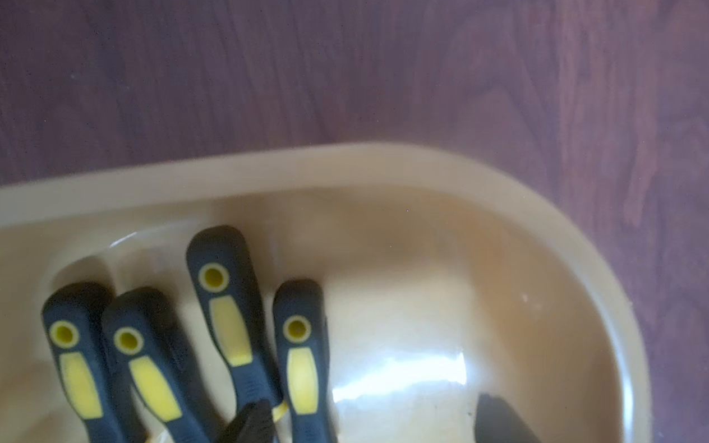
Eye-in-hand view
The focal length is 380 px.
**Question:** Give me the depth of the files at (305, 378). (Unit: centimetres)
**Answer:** 12.6

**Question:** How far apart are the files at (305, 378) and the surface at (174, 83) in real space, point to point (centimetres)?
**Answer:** 9.7

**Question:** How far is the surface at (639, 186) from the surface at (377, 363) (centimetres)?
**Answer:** 10.8

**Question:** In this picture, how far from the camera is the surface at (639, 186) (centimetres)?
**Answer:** 12.4

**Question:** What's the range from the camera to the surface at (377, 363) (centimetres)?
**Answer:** 13.8

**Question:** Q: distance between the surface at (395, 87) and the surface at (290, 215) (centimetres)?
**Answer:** 5.2

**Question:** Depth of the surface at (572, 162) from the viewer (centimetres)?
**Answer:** 12.3

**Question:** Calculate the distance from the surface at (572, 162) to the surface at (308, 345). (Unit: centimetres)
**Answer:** 10.4

